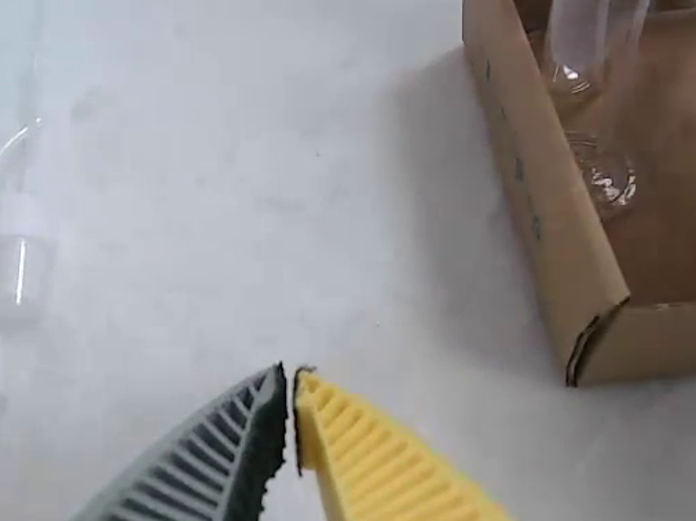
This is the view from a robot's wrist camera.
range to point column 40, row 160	0.282 meters
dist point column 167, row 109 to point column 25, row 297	0.109 meters
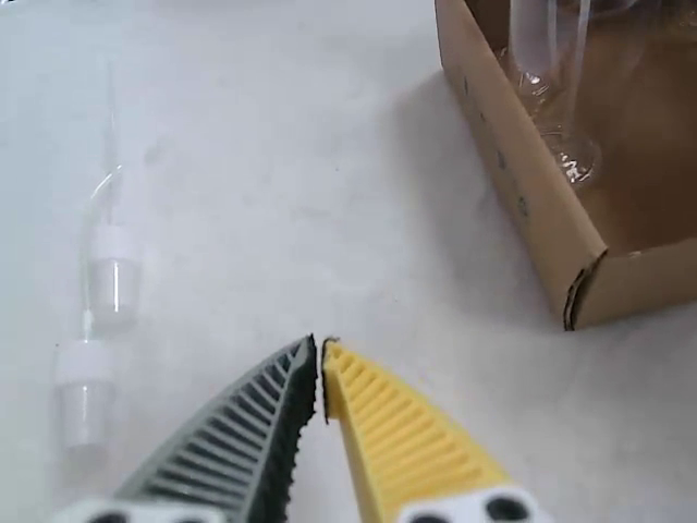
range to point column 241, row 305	0.247 meters
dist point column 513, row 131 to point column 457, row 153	0.058 meters
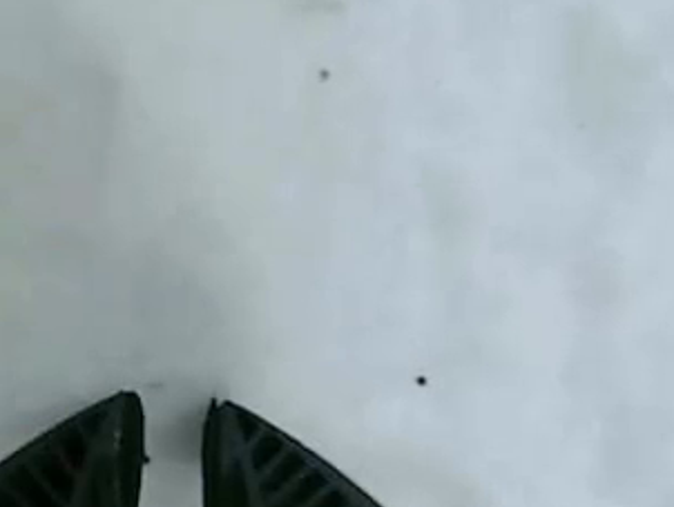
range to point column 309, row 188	0.141 meters
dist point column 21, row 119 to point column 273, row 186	0.035 meters
